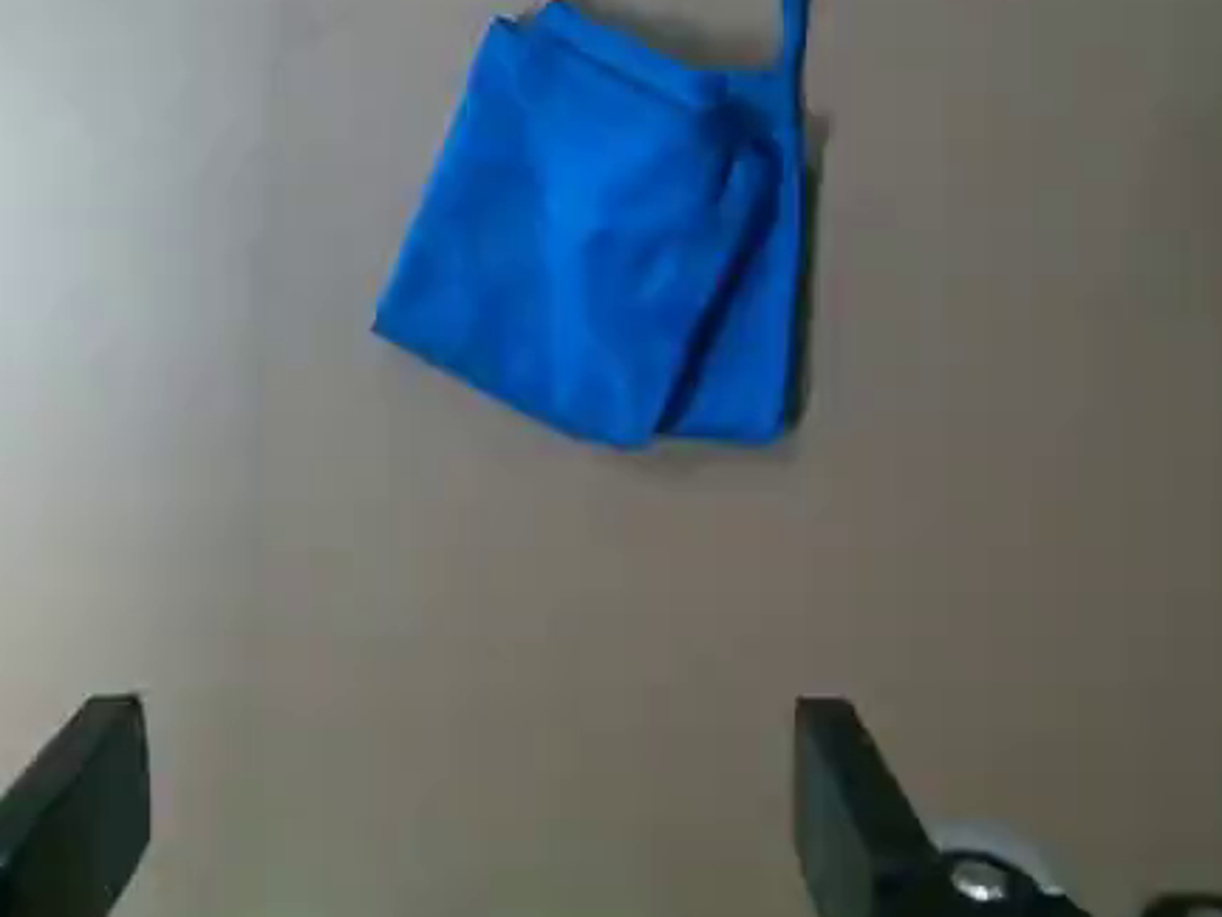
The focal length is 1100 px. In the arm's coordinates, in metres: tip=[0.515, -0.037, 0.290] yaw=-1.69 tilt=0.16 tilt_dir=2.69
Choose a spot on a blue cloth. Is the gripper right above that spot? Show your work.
Blue cloth: at (606, 230)
Spot straight below the gripper: (554, 278)
Offset right in the image ≈ 0.019 m
Offset up in the image ≈ 0.020 m
Image right, in the arm's axes = (cos(yaw), sin(yaw)) = (cos(-1.69), sin(-1.69)) = (-0.119, -0.993)
Image up, in the arm's axes = (-sin(yaw), cos(yaw)) = (0.993, -0.119)
Move = offset right × image right + offset up × image up = 0.019 × (-0.119, -0.993) + 0.020 × (0.993, -0.119) = (0.018, -0.021) m
Target = tip + move = (0.515, -0.037) + (0.018, -0.021) = (0.533, -0.058) m
Distance to move = √(0.018² + (-0.021)²) = 0.028 m
Lined up (within 0.02 m)? 0.028 ≥ 0.02, so no
